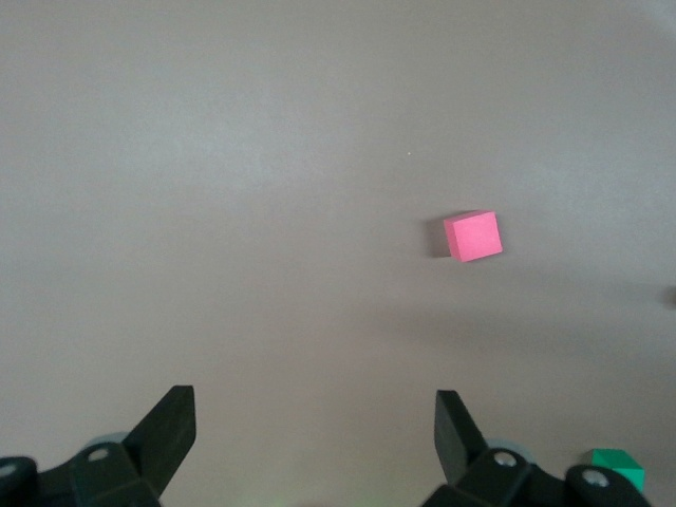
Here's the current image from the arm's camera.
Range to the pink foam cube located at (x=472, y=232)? 573 millimetres
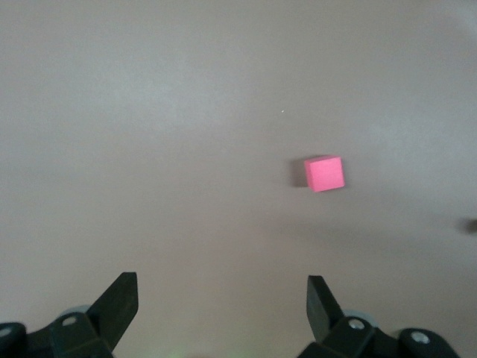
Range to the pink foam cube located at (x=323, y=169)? 563 millimetres
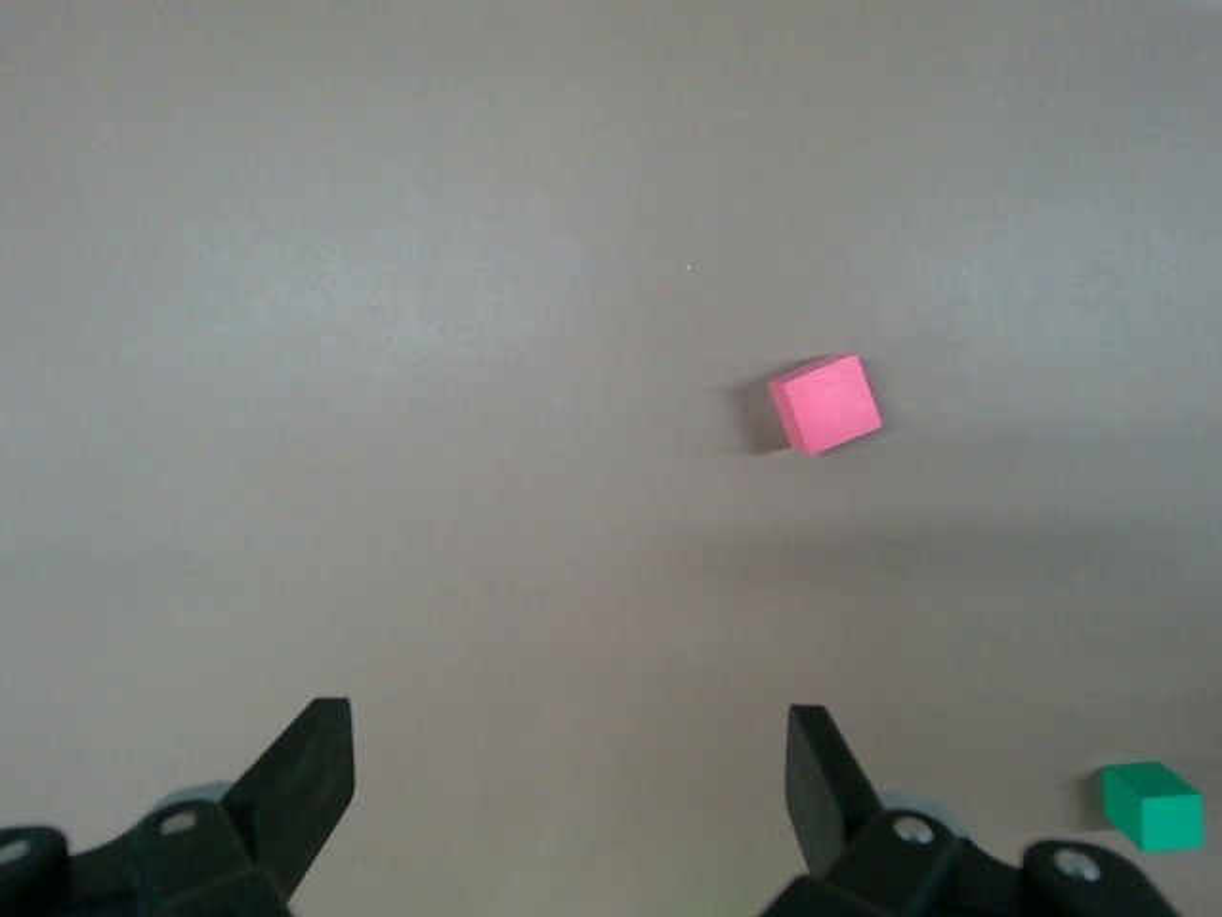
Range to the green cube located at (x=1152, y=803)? 607 millimetres
